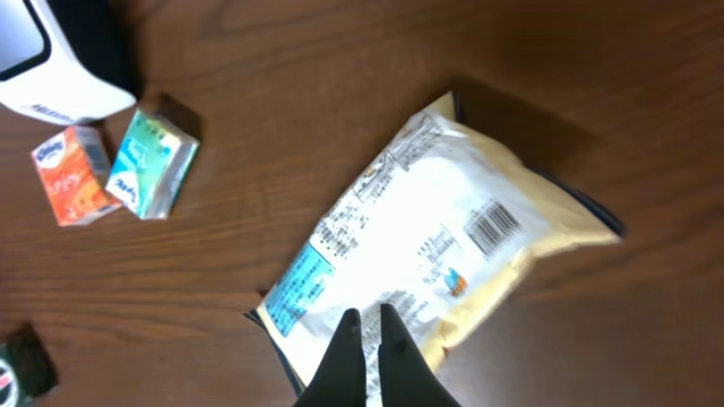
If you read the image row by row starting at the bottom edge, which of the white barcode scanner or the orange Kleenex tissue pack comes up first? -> the orange Kleenex tissue pack
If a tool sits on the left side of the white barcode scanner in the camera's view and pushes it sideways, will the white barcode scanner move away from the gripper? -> no
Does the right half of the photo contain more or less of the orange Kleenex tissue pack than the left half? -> less
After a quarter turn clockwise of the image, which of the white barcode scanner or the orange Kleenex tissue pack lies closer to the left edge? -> the orange Kleenex tissue pack
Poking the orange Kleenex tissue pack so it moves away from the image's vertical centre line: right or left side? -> right
